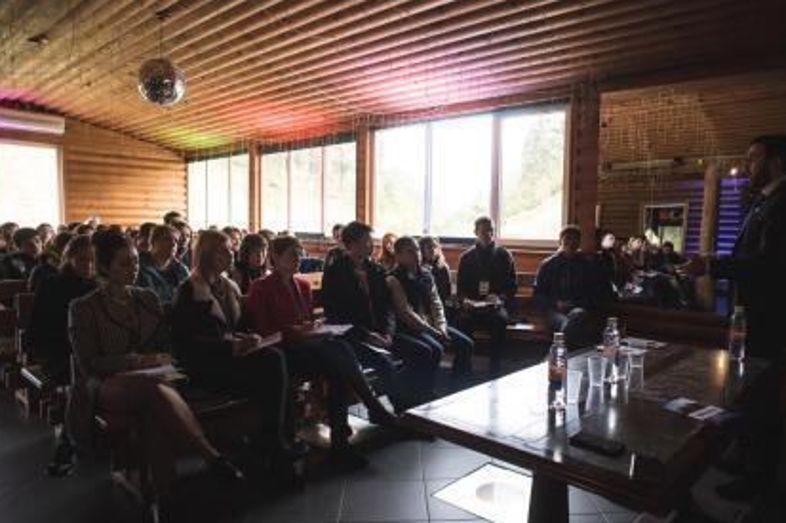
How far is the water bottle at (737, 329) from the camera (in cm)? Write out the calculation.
Endpoints: (738, 305), (736, 360)
Physical span ~ 27.2 cm
Span in pixels = sqrt((738 - 736)**2 + (360 - 305)**2) = 55 px
Focal length ~ 520 px
Depth = focal length * physical span / span in pixels = 520 * 27.2 / 55 = 257.2 cm
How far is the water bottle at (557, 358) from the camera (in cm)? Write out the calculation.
Endpoints: (557, 331), (557, 385)
Physical span ~ 20.4 cm
Span in pixels = 385 - 331 = 54 px
Depth = focal length * physical span / span in pixels = 520 * 20.4 / 54 = 196.4 cm
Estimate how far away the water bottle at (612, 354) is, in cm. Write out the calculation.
Endpoints: (611, 316), (611, 384)
Physical span ~ 30.8 cm
Span in pixels = 384 - 316 = 68 px
Depth = focal length * physical span / span in pixels = 520 * 30.8 / 68 = 235.5 cm
